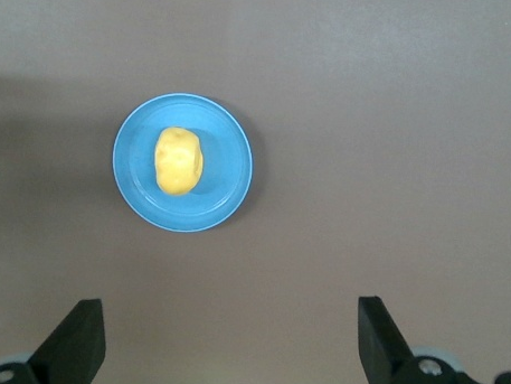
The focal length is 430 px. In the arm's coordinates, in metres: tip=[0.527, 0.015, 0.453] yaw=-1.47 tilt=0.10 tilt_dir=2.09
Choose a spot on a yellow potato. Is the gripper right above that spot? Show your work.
Yellow potato: at (179, 156)
Where the gripper would land: (277, 139)
Gap right in the picture ≈ -0.125 m
Gap up in the picture ≈ -0.012 m
Picture right, in the arm's axes = (cos(yaw), sin(yaw)) = (cos(-1.47), sin(-1.47)) = (0.101, -0.995)
Picture up, in the arm's axes = (-sin(yaw), cos(yaw)) = (0.995, 0.101)
Move = gap right × picture right + gap up × picture up = -0.125 × (0.101, -0.995) + (-0.012) × (0.995, 0.101) = (-0.025, 0.123) m
Target = tip + move = (0.527, 0.015) + (-0.025, 0.123) = (0.502, 0.138) m
Length of the move = √((-0.025)² + 0.123²) = 0.126 m
Lined up (within 0.02 m)? 0.126 ≥ 0.02, so no
